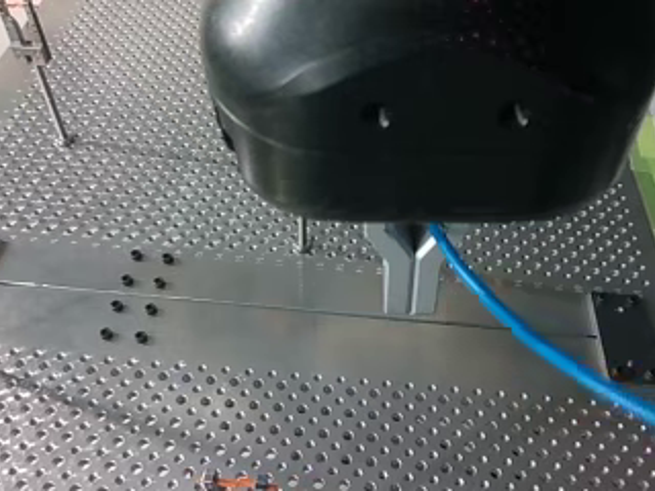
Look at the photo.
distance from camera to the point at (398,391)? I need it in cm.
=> 53.3 cm.
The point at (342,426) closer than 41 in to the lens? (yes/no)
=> Yes.
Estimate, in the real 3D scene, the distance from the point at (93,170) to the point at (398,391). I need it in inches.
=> 16.1 in.
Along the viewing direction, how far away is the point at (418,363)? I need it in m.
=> 0.552 m.
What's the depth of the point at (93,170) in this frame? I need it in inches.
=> 27.3 in.
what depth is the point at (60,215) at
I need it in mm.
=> 650 mm.
